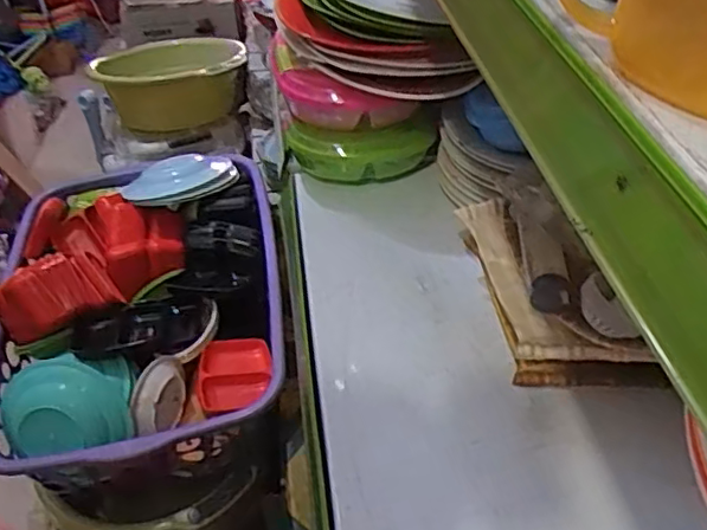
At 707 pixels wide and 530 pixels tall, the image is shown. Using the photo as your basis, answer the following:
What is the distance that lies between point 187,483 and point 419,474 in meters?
0.364

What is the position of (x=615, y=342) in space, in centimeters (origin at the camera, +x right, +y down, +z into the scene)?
(18.5, 5.5, 49.4)

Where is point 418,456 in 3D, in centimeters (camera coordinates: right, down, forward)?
(5.1, 14.9, 54.4)

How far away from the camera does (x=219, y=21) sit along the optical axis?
140.1 cm

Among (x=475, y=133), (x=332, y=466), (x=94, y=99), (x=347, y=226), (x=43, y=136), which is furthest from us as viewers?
(x=43, y=136)

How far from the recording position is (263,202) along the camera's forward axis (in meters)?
0.918

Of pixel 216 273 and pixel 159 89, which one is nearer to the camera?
pixel 216 273

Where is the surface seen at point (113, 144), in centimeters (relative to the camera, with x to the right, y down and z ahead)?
(-41.5, -20.8, 120.8)

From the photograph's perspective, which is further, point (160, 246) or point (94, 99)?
point (94, 99)

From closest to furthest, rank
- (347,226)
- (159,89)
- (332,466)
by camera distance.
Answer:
(332,466) < (347,226) < (159,89)

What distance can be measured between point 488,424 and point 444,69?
34.6cm

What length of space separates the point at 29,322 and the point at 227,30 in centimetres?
84.8

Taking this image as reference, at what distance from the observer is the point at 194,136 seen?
1.157 meters

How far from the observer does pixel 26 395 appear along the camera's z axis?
2.247ft

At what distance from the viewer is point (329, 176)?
777 mm

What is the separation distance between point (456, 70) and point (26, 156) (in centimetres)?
220.6

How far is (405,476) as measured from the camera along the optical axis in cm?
53.2

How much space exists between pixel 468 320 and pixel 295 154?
0.911 ft

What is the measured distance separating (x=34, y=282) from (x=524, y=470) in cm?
54.0

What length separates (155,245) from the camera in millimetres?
850

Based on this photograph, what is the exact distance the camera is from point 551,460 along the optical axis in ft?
1.778

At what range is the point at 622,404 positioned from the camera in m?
0.543

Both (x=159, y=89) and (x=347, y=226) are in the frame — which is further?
(x=159, y=89)
